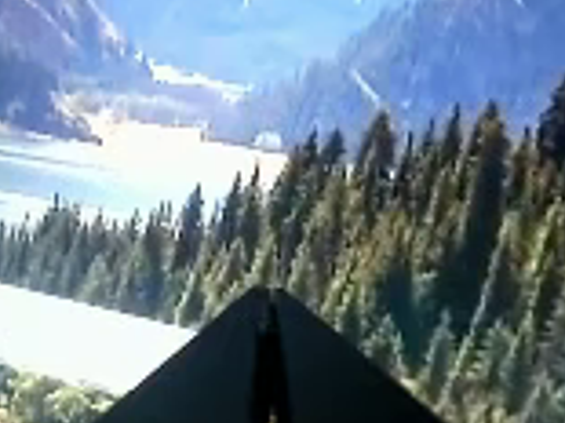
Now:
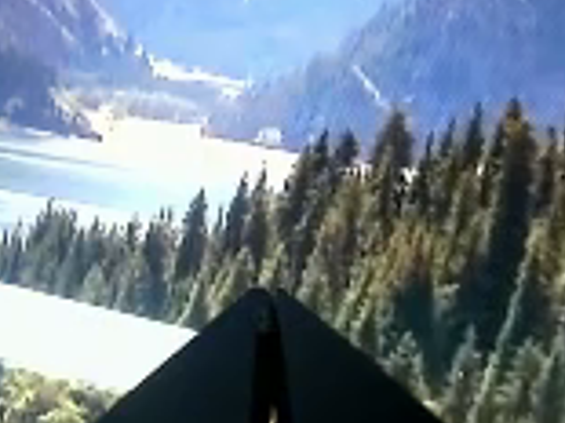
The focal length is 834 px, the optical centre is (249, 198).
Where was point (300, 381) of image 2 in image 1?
on the gripper
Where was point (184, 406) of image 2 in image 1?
on the gripper
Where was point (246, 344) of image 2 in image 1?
on the gripper
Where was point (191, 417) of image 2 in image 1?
on the gripper
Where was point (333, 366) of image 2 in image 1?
on the gripper
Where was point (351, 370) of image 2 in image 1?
on the gripper
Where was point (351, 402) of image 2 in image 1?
on the gripper
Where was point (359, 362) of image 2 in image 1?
on the gripper
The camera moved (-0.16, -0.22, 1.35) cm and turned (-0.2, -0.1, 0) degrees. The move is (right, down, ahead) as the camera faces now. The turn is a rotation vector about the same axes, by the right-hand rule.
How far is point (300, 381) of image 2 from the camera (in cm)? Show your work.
Same point in image 1: it moves with the camera, so can't triangulate
Depth ≈ 12.2 cm
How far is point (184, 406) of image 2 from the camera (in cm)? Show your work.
Same point in image 1: it moves with the camera, so can't triangulate
Depth ≈ 11.1 cm
